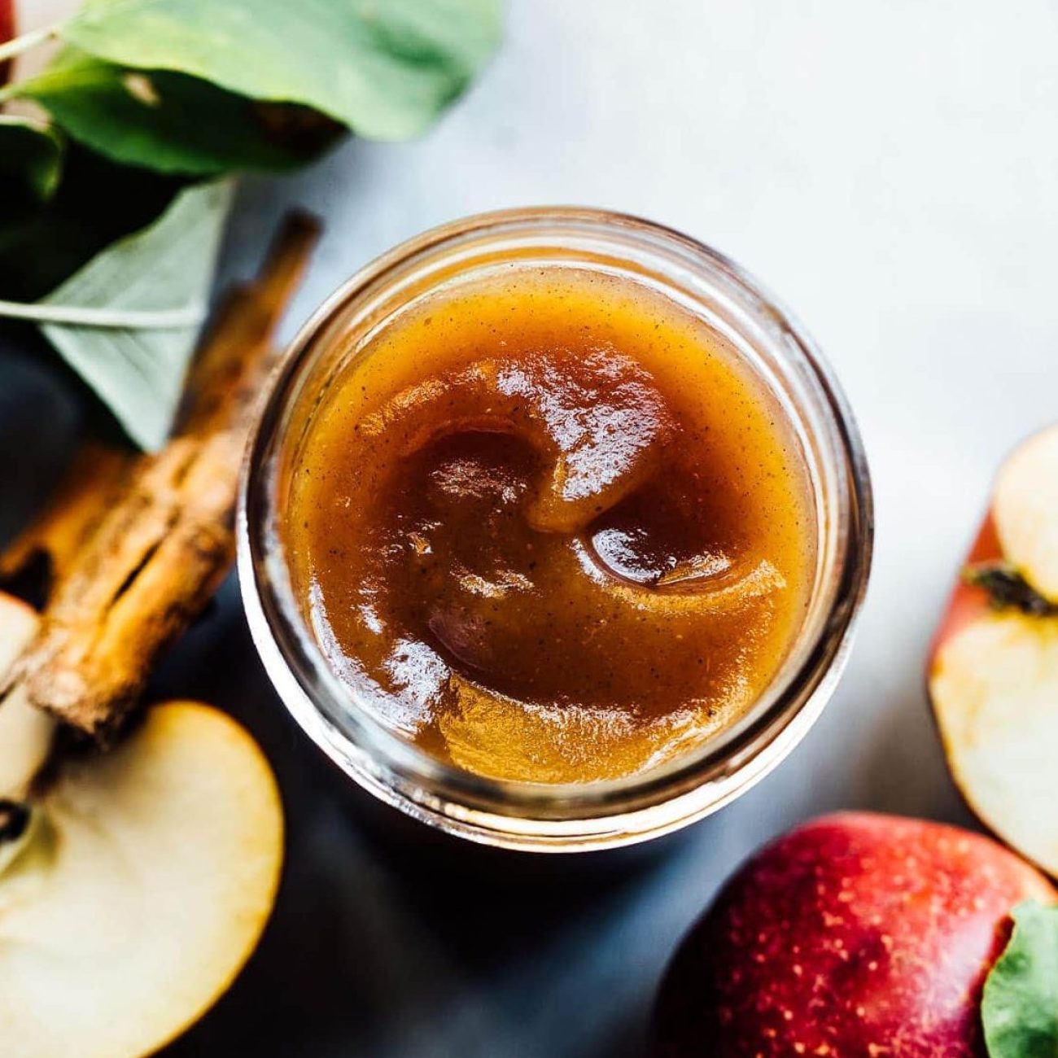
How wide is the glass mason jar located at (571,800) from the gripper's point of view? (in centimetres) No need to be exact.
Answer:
I'd put it at 8 centimetres.
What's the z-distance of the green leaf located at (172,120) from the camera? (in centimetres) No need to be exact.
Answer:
30 centimetres, roughly.
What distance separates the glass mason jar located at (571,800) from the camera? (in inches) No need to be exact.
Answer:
Close to 9 inches.
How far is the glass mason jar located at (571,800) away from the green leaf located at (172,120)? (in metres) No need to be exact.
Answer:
The distance is about 0.13 metres.
